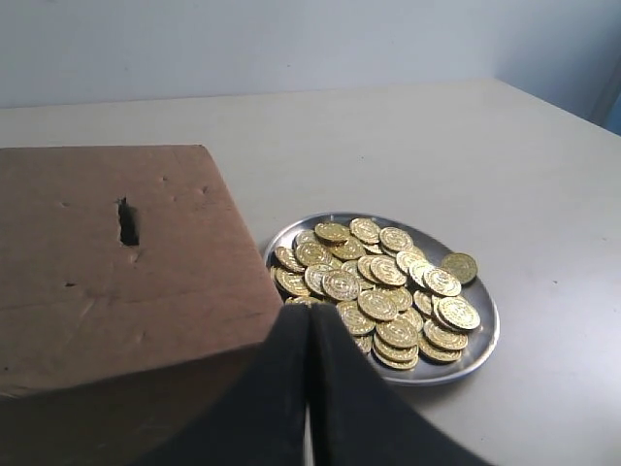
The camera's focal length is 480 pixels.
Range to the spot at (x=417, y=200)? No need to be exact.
Somewhere near 57 centimeters.
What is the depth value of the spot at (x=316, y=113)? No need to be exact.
It's 74 centimeters away.
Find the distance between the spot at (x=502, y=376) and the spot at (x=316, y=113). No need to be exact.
About 48 centimeters apart.
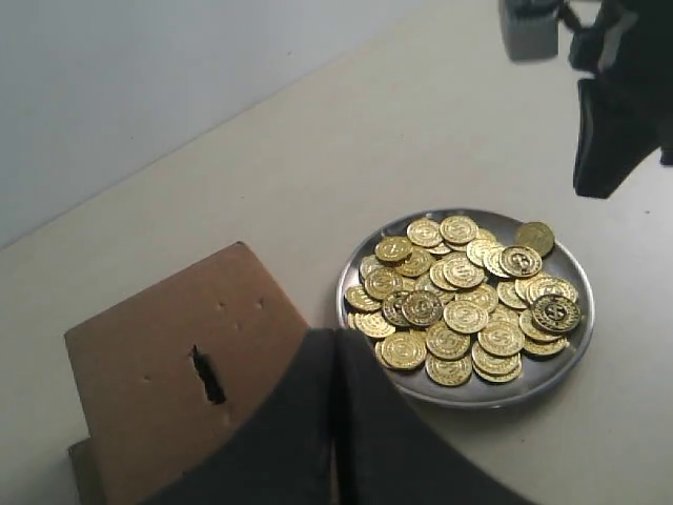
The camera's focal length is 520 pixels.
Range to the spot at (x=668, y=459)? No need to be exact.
Somewhere near 33 centimeters.
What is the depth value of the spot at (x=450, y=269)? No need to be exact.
It's 46 centimeters away.
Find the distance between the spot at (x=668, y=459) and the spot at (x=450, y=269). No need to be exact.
About 20 centimeters apart.
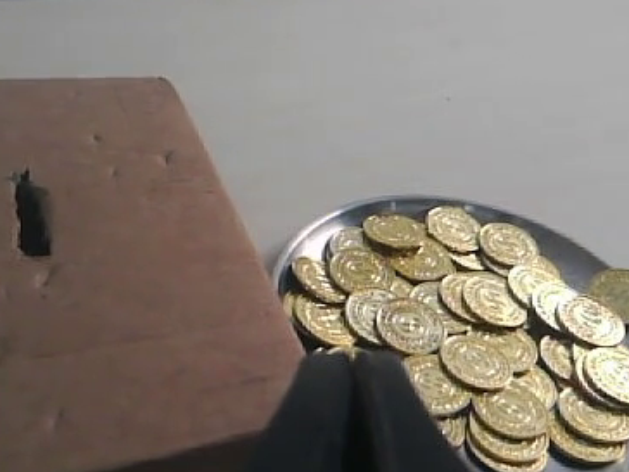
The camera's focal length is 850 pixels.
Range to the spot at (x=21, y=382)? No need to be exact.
Somewhere near 22 centimeters.
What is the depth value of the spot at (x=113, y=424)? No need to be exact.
It's 21 centimeters away.
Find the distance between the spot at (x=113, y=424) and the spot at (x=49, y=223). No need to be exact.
About 8 centimeters apart.
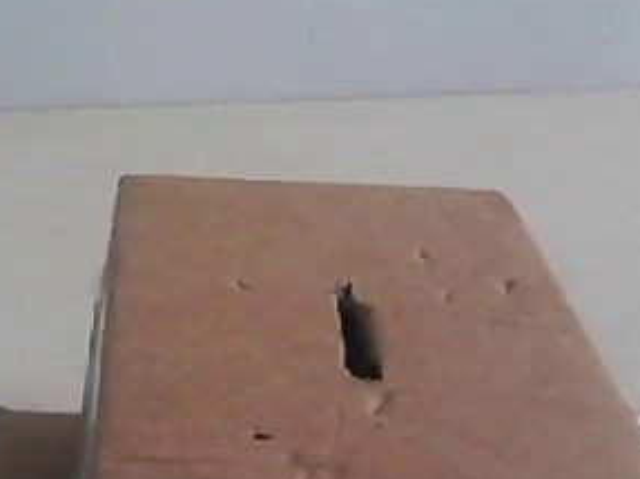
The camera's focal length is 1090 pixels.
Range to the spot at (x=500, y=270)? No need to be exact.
Somewhere near 34 centimeters.
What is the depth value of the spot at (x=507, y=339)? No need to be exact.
It's 30 centimeters away.
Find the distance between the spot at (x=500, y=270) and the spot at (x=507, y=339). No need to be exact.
About 4 centimeters apart.
